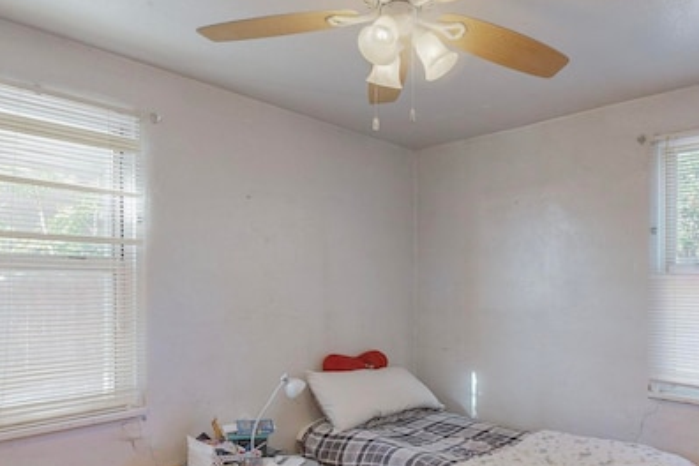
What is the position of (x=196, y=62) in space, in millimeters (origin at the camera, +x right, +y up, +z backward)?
(-689, 787, -2689)

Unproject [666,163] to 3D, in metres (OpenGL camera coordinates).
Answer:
(1.73, 0.39, -2.61)

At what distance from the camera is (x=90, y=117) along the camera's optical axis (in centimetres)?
262

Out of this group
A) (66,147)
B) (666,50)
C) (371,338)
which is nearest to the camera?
(666,50)

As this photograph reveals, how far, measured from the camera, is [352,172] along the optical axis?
362 cm

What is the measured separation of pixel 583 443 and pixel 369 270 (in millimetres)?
1827

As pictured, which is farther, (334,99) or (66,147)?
(334,99)

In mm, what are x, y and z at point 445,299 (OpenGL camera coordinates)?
(721, -493, -3693)

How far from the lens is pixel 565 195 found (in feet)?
9.94

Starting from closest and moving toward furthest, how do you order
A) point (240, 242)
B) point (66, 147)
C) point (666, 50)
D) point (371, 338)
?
point (666, 50), point (66, 147), point (240, 242), point (371, 338)

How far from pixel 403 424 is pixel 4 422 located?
1.89m

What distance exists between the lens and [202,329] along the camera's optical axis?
284 cm

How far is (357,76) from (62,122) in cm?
132

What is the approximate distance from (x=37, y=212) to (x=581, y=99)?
2.70 metres

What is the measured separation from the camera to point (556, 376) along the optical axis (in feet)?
9.68

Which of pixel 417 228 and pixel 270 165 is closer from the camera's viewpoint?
pixel 270 165

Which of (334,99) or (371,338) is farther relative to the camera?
(371,338)

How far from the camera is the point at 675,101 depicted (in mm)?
2592

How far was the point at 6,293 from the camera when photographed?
7.66 feet

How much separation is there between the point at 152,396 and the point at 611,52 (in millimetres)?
2694

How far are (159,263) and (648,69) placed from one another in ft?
8.43

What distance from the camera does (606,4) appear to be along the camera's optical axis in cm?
186

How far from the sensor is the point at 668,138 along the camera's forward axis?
102 inches
